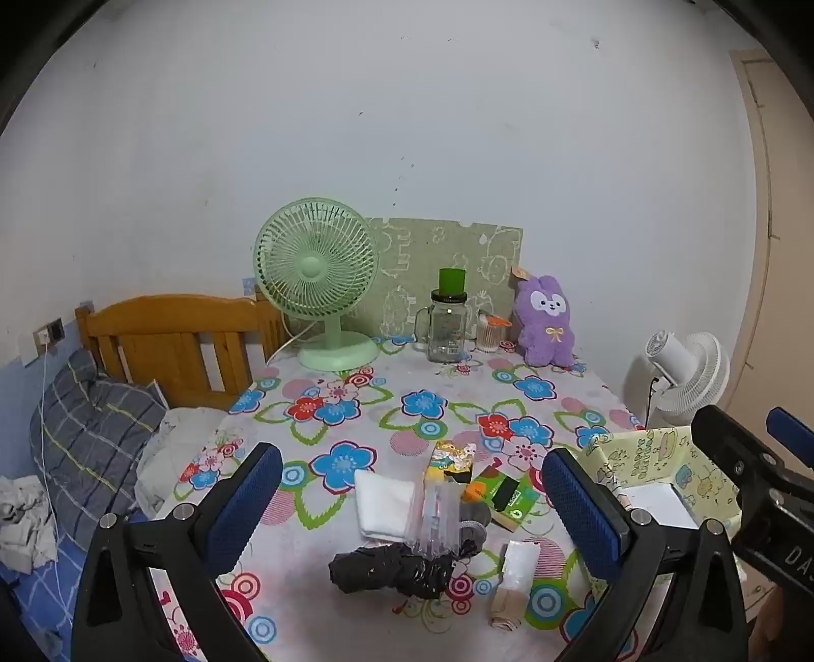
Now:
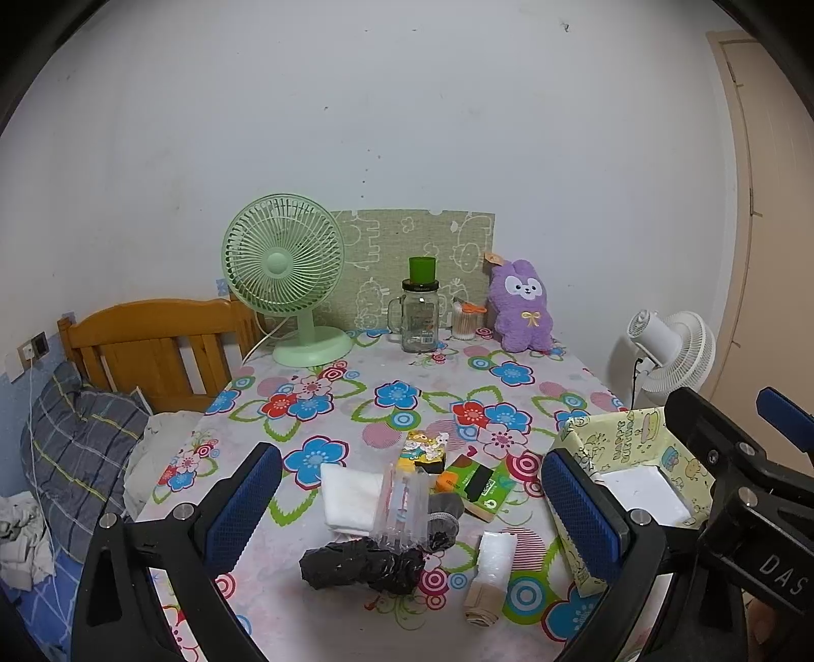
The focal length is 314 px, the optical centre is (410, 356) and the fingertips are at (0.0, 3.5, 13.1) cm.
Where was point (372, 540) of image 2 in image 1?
[406, 546]
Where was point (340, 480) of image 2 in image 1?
[375, 486]
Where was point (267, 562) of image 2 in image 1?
[295, 565]
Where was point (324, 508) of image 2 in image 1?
[359, 513]
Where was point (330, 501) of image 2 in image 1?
[366, 507]
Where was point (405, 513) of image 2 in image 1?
[438, 520]
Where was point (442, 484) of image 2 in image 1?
[470, 493]
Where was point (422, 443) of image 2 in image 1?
[450, 453]
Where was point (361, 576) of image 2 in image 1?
[394, 580]
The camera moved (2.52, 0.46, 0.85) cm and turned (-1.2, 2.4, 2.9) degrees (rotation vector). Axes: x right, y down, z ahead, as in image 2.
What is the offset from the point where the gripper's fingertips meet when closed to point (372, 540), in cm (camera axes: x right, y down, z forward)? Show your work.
Match in image 1: (406, 546)
Lens distortion: too large to triangulate
Depth by eye ~ 23.1 cm
Right of the camera ~ -3.2 cm
Down from the camera ~ 15.5 cm
Offset = (right, down, depth) - fingertips = (-3.2, 15.5, 23.1) - (0.0, 3.5, 13.1) = (-3.2, 12.0, 10.0) cm
Between the fingers? no
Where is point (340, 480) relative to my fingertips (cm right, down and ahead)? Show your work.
Match in image 1: (375, 486)
Lens distortion: too large to triangulate
Depth by eye ~ 26.4 cm
Right of the camera ~ -6.3 cm
Down from the camera ~ 11.2 cm
Offset = (right, down, depth) - fingertips = (-6.3, 11.2, 26.4) - (0.0, 3.5, 13.1) = (-6.3, 7.7, 13.3) cm
Between the fingers? no
